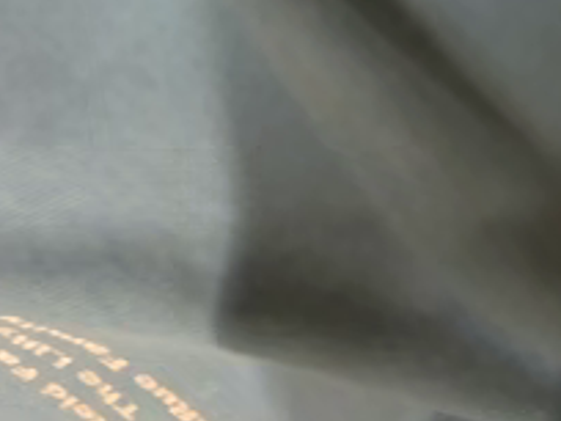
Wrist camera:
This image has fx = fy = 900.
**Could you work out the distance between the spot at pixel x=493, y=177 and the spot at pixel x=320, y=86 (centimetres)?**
2.5 centimetres

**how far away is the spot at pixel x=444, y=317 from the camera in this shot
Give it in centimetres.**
12.9 centimetres

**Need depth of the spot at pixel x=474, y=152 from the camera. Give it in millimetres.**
111 millimetres

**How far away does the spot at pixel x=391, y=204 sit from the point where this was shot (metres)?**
0.119 metres

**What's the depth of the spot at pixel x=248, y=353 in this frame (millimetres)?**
147 millimetres

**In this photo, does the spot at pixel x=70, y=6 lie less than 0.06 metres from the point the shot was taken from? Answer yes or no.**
no

